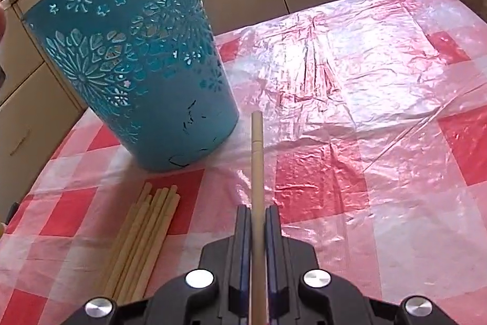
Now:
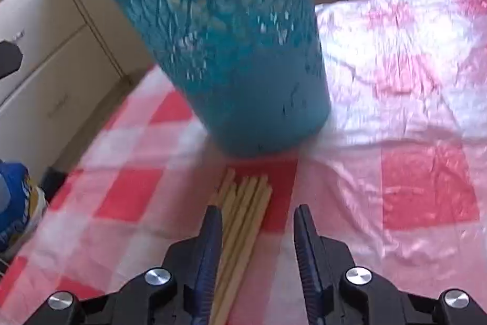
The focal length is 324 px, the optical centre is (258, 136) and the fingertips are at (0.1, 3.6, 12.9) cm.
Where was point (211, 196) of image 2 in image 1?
[130, 208]
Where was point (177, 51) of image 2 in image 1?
[86, 80]
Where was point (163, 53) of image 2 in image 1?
[76, 83]
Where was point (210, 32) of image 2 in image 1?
[108, 61]
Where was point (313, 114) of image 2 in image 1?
[217, 126]
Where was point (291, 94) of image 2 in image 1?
[189, 110]
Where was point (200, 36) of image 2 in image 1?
[100, 65]
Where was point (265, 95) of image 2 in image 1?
[165, 114]
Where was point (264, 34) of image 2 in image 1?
[154, 58]
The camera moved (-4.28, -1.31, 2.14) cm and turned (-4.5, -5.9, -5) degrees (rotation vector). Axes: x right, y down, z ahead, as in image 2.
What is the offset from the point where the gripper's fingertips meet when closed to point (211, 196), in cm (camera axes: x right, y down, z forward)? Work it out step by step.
In image 1: (130, 208)
Lens distortion: too large to triangulate
Depth ≈ 21.5 cm
Right of the camera = (x − centre x) × depth / focal length = (211 − 258) × 21.5 / 324 = -3.1 cm
Down from the camera = (y − centre y) × depth / focal length = (196 − 136) × 21.5 / 324 = 4.0 cm
From the fingertips = (right, down, depth) − fingertips = (-3.1, 4.0, 21.5) − (0.1, 3.6, 12.9) = (-3.2, 0.4, 8.6) cm
Between the fingers? no
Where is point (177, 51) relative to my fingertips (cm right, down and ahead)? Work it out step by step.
In image 1: (86, 80)
Lens distortion: too large to triangulate
Depth ≈ 17.2 cm
Right of the camera ≈ -4.5 cm
Down from the camera ≈ -4.7 cm
From the fingertips = (right, down, depth) − fingertips = (-4.5, -4.7, 17.2) − (0.1, 3.6, 12.9) = (-4.6, -8.3, 4.3) cm
Between the fingers? no
